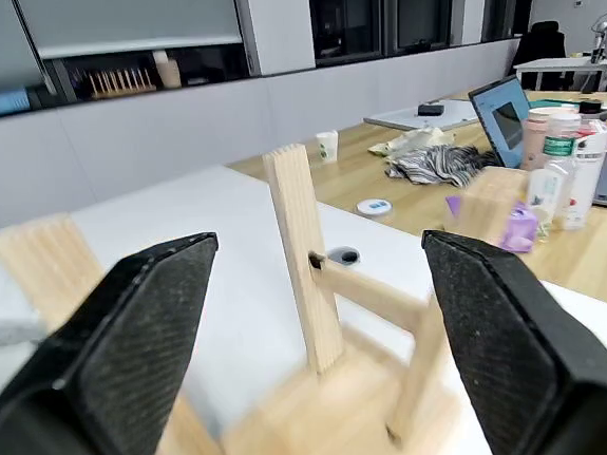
[request] Along the viewing direction, how far away is point (301, 259)?
[reply] It's 25.0cm away.
[request] Along the viewing direction, how far away is point (162, 419)?
[reply] It's 7.0cm away.
[request] Along the viewing direction, how far away is point (440, 171)?
[reply] It's 75.5cm away.
[request] Along the viewing direction, how far away is point (162, 341)?
[reply] It's 7.0cm away.
[request] Along the viewing direction, how far away is point (326, 284)?
[reply] It's 25.0cm away.
[request] Along the viewing direction, how far away is point (474, 296)?
[reply] It's 7.0cm away.
[request] How far into the scene is point (31, 449), counting from the camera?
[reply] That's 4.4cm.
